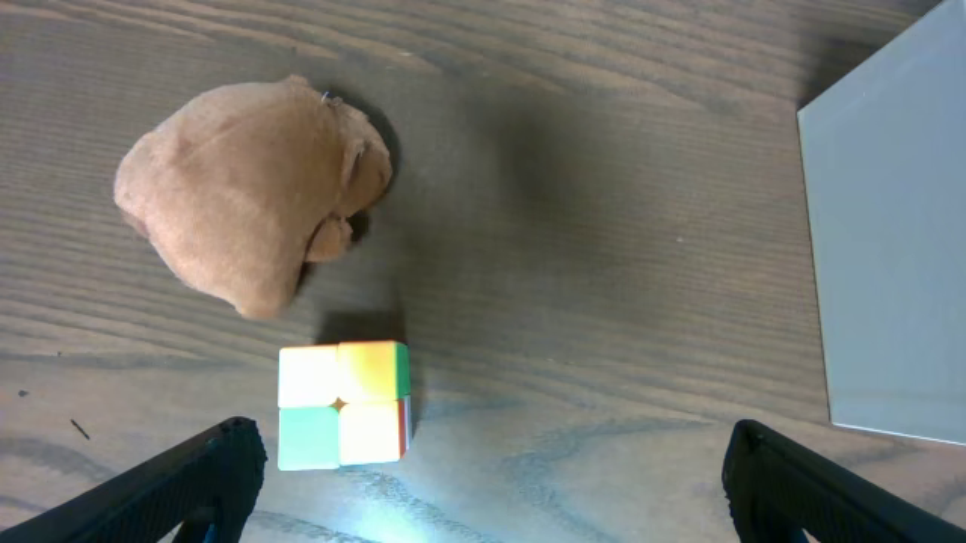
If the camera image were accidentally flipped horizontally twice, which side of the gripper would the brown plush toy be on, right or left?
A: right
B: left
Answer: B
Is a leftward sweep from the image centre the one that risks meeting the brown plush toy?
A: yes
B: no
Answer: A
